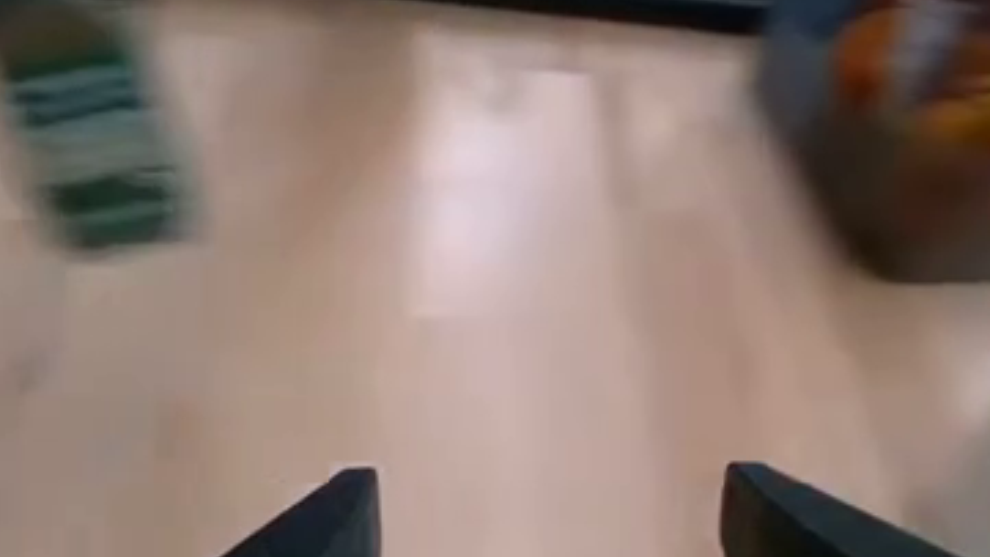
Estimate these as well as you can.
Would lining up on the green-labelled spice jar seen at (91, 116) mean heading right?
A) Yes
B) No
B)
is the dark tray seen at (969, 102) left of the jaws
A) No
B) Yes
A)
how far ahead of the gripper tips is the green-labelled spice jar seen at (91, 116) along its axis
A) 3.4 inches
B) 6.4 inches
B)
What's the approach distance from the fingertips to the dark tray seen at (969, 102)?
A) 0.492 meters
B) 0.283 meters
B)
